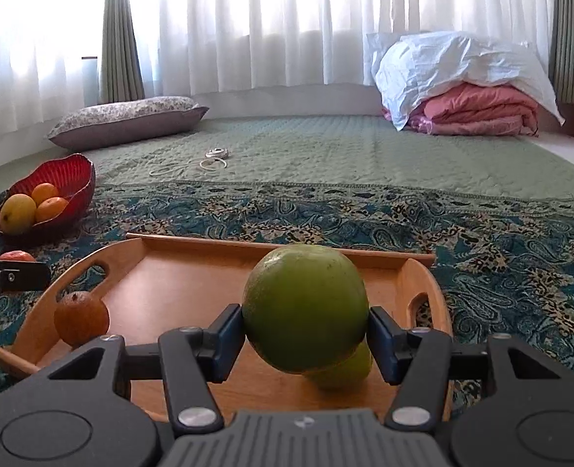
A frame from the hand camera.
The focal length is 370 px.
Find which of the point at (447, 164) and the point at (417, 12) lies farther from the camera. the point at (417, 12)
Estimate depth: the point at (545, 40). 123.7 centimeters
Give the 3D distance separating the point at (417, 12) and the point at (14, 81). 177.3 centimeters
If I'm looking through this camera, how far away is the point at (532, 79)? 108.6 centimeters
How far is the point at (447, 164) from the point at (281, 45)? 110.8 centimeters
